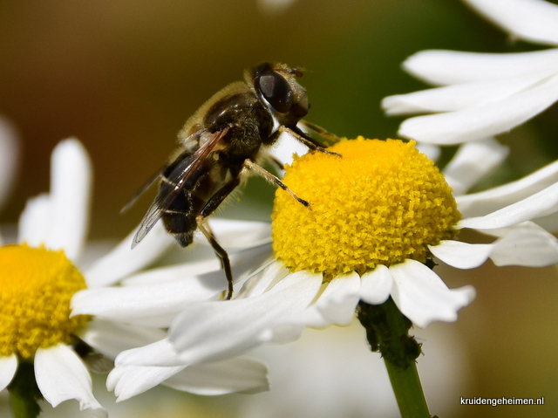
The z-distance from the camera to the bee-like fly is 6 cm.
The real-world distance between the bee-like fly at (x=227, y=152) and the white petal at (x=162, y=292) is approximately 1 cm.
